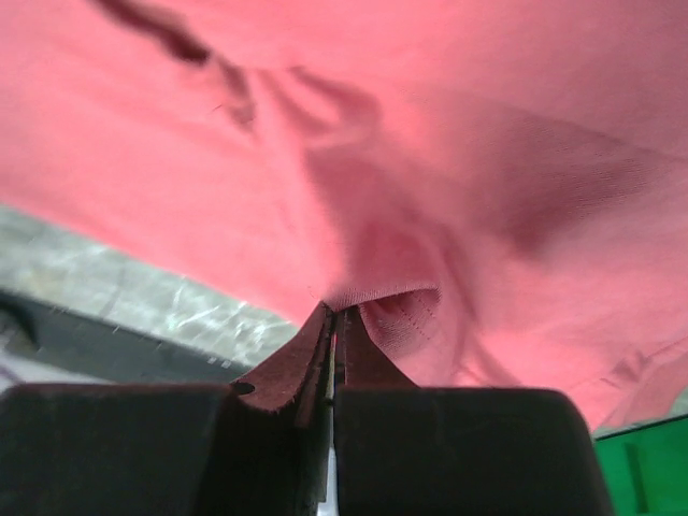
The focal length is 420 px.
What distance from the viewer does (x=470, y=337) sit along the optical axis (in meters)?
0.195

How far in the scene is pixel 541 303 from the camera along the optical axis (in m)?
0.173

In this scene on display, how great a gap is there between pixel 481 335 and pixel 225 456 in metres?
0.176

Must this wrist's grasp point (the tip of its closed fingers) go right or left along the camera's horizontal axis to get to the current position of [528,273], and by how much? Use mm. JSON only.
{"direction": "right", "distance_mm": 74}

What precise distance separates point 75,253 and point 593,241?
0.856ft

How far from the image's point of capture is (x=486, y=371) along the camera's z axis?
0.690 ft

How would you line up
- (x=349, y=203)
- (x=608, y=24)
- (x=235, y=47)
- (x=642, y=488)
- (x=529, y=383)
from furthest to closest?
(x=642, y=488), (x=529, y=383), (x=349, y=203), (x=235, y=47), (x=608, y=24)

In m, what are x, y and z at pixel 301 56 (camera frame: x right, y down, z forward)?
(-0.015, -0.057, 0.119)

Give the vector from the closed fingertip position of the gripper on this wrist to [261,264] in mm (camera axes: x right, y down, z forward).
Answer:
(-38, -14, 51)

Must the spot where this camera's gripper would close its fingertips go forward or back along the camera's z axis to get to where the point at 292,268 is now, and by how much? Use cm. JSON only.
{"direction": "forward", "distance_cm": 4.9}

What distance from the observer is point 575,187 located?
5.27 inches

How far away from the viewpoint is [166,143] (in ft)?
0.521

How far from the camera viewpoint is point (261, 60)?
0.399 feet

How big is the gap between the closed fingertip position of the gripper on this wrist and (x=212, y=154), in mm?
74

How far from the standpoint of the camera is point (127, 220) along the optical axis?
192 mm

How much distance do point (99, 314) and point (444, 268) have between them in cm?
25.5

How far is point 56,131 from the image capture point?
167 millimetres

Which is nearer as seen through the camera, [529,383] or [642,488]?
[529,383]

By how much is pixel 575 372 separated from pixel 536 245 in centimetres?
8.7

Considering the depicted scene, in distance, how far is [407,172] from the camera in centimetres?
14.4

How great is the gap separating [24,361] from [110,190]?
1.082 feet

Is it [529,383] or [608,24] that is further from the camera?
[529,383]

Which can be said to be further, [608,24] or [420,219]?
[420,219]

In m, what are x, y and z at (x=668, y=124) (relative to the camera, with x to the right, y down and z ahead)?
(0.086, -0.036, 0.114)

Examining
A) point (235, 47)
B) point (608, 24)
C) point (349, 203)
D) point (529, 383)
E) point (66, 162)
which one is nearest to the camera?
point (608, 24)

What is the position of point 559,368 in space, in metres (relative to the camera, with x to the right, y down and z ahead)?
(0.099, 0.054, 0.202)
